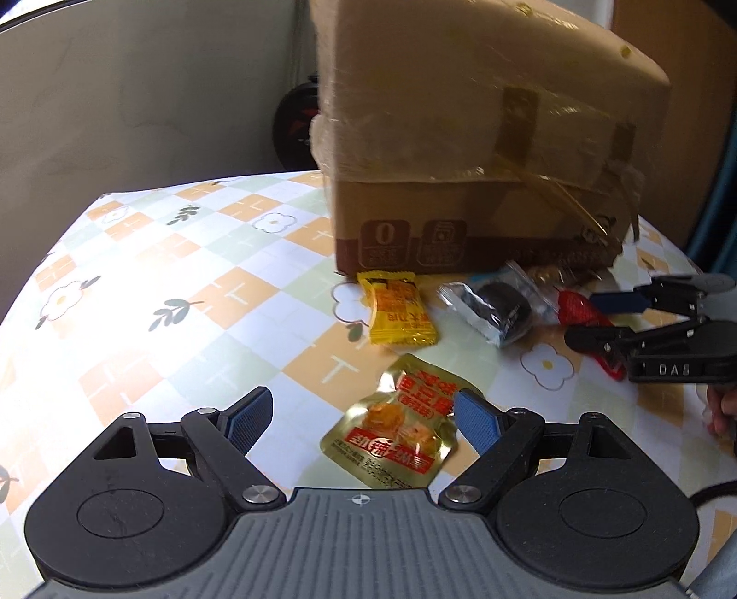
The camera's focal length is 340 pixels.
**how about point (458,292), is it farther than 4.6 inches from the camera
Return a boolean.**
true

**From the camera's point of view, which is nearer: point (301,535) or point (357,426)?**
point (301,535)

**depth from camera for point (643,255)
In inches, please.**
12.9

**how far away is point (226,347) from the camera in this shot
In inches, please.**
8.4

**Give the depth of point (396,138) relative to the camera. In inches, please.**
7.5

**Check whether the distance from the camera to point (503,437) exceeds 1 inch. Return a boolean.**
true

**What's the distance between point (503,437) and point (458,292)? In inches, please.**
6.3

